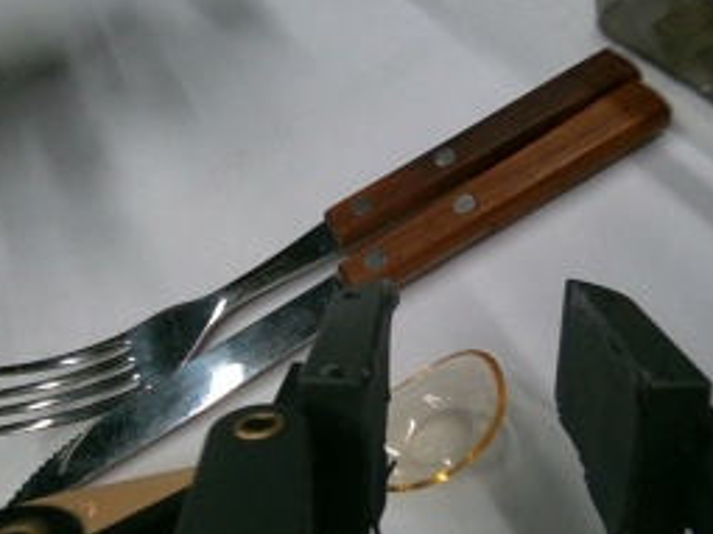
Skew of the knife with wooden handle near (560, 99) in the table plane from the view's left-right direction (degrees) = 24 deg
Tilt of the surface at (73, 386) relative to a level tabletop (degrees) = 6 deg
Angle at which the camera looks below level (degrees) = 50 deg
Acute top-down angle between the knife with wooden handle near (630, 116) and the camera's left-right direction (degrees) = 25 deg
